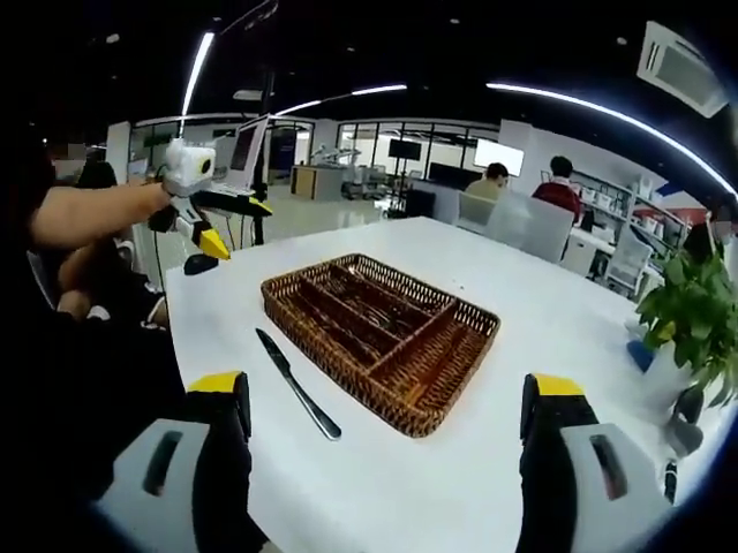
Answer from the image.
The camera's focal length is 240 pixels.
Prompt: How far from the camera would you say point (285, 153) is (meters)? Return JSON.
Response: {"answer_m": 5.121}

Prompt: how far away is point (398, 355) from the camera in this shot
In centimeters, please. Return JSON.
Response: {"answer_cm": 30.7}

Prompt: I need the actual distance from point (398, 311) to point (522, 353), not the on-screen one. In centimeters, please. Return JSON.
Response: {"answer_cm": 24.8}

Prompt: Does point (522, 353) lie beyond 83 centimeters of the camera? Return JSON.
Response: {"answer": false}

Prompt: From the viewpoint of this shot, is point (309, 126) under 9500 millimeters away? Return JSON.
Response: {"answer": true}

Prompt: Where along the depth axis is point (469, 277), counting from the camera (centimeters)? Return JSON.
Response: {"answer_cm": 64.9}

